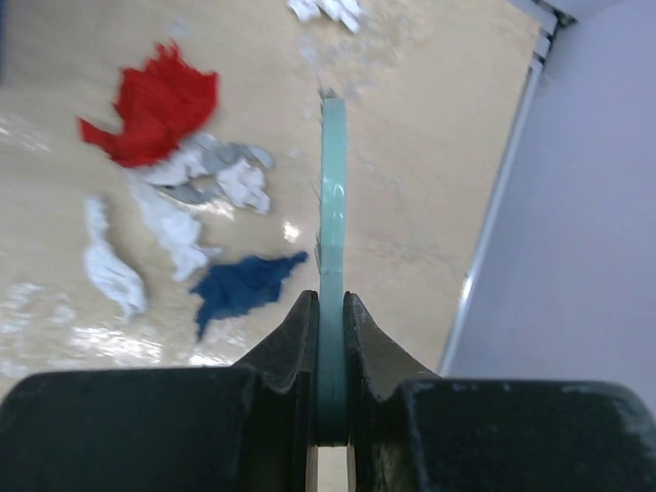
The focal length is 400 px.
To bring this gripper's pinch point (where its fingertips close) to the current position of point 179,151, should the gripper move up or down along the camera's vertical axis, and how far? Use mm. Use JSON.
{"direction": "up", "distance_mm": 96}

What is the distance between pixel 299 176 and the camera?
14.43 inches

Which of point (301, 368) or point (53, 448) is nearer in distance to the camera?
point (53, 448)

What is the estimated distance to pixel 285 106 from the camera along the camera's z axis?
358 millimetres

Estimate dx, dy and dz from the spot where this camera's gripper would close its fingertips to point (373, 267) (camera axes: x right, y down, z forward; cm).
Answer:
(3.8, -0.3, 24.7)

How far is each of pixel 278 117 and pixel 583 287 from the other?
0.309 m

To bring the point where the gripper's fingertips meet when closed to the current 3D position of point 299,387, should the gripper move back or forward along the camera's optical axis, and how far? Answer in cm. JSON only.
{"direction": "back", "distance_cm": 8.3}

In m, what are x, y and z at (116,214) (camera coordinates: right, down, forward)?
(-0.175, -0.030, 0.319)

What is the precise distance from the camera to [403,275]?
1.339 feet

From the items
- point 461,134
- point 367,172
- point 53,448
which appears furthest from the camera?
point 461,134

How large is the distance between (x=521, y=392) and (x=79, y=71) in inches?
14.76

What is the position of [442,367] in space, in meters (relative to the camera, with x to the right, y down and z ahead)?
(0.116, 0.126, 0.439)

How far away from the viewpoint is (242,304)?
1.148 feet

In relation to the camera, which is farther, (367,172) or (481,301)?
(481,301)

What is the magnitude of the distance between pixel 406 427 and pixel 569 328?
1.249 feet

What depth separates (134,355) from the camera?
1.086ft

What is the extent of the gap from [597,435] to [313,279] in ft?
1.145

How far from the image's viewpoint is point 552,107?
459 mm

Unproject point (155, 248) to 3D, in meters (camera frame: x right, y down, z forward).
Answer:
(-0.149, -0.003, 0.331)

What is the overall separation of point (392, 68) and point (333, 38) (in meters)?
0.063

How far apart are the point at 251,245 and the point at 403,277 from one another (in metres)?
0.155

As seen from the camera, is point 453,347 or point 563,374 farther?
point 453,347

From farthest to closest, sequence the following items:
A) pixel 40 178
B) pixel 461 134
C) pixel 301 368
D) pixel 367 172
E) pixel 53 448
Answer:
pixel 461 134
pixel 367 172
pixel 40 178
pixel 301 368
pixel 53 448

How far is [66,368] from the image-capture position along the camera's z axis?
1.034 ft

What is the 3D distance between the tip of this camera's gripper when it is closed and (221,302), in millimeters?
221

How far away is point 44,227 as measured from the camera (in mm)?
304

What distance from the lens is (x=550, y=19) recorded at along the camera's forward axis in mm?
467
